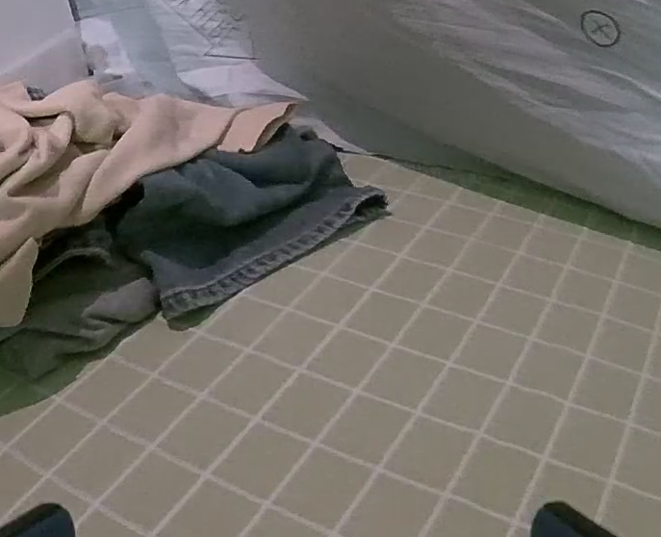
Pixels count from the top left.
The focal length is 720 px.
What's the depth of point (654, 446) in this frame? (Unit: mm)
About 363mm

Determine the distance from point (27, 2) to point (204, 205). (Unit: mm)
About 402mm

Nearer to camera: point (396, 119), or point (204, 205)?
Point (204, 205)

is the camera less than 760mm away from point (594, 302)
Yes

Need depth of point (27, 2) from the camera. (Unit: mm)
About 700mm

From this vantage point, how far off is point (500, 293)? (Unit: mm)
About 483mm

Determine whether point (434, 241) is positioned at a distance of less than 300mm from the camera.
No

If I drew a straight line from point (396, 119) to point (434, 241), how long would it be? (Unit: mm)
About 141mm

